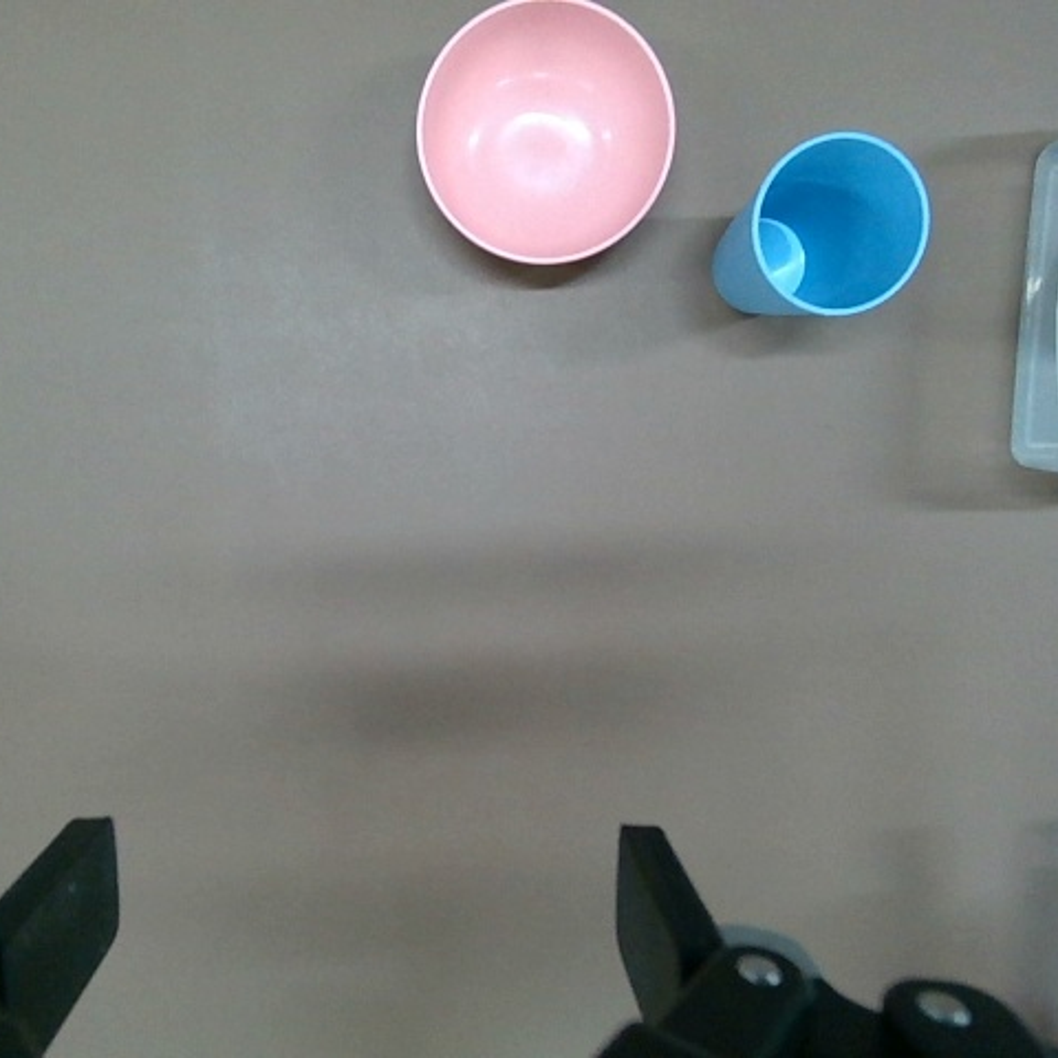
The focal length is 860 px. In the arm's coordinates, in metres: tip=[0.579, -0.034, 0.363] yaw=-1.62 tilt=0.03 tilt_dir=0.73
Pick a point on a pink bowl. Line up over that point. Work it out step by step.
Pink bowl: at (545, 120)
Where the gripper would land: (419, 572)
Gap right in the picture ≈ 0.075 m
Gap up in the picture ≈ 0.260 m
Picture right, in the arm's axes = (cos(yaw), sin(yaw)) = (cos(-1.62), sin(-1.62)) = (-0.049, -0.999)
Picture up, in the arm's axes = (-sin(yaw), cos(yaw)) = (0.999, -0.049)
Move = gap right × picture right + gap up × picture up = 0.075 × (-0.049, -0.999) + 0.260 × (0.999, -0.049) = (0.256, -0.088) m
Target = tip + move = (0.579, -0.034) + (0.256, -0.088) = (0.835, -0.122) m
Distance to move = √(0.256² + (-0.088)²) = 0.271 m
Already lined up (within 0.02 m)? 0.271 ≥ 0.02, so no
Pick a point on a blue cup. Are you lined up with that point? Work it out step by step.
Blue cup: at (829, 236)
Where the gripper would land: (419, 572)
Gap right in the picture ≈ 0.230 m
Gap up in the picture ≈ 0.190 m
Picture right, in the arm's axes = (cos(yaw), sin(yaw)) = (cos(-1.62), sin(-1.62)) = (-0.049, -0.999)
Picture up, in the arm's axes = (-sin(yaw), cos(yaw)) = (0.999, -0.049)
Move = gap right × picture right + gap up × picture up = 0.230 × (-0.049, -0.999) + 0.190 × (0.999, -0.049) = (0.179, -0.239) m
Target = tip + move = (0.579, -0.034) + (0.179, -0.239) = (0.758, -0.273) m
Distance to move = √(0.179² + (-0.239)²) = 0.299 m
Lined up (within 0.02 m)? 0.299 ≥ 0.02, so no
